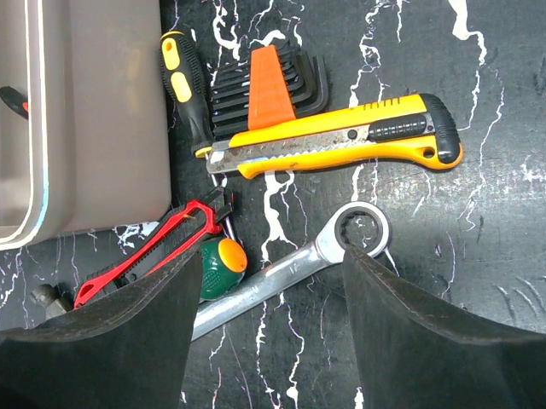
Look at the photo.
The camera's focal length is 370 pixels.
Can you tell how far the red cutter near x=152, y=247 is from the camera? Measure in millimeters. 248 mm
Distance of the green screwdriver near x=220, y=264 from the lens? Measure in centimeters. 21 cm
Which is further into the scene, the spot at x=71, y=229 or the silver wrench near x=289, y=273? The silver wrench near x=289, y=273
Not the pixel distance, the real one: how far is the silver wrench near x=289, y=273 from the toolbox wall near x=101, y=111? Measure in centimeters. 13 cm
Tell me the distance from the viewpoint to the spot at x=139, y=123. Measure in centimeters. 22 cm
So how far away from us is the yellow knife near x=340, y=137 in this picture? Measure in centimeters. 20 cm
